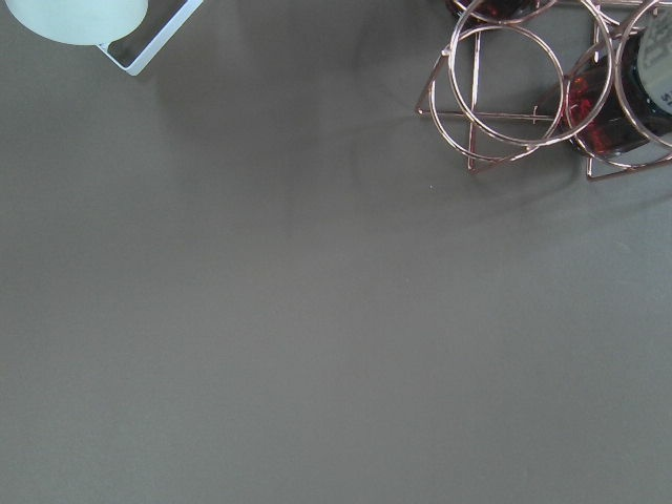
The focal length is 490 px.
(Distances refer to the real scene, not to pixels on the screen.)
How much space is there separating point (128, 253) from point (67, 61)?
0.500ft

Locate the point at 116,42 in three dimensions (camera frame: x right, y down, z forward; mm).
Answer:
(-164, -158, 363)

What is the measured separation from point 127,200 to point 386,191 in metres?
0.198

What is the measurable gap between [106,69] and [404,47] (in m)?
0.226

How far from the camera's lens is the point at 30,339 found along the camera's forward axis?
14.78 inches

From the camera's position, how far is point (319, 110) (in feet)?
1.217

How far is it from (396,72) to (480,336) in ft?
0.693

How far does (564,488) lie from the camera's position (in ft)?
1.246

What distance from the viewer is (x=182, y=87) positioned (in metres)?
0.370

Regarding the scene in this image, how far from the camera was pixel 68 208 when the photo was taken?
373 millimetres

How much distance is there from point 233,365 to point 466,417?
0.605ft

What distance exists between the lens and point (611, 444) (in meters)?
0.379

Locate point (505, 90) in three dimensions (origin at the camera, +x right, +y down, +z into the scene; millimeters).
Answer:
(128, -125, 371)

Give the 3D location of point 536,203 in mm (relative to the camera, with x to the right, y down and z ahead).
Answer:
(152, -40, 373)

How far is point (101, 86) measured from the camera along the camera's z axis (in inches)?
14.57

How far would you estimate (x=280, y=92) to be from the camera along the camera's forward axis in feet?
1.216

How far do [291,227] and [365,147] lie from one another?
83 mm

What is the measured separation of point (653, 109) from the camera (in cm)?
27.5
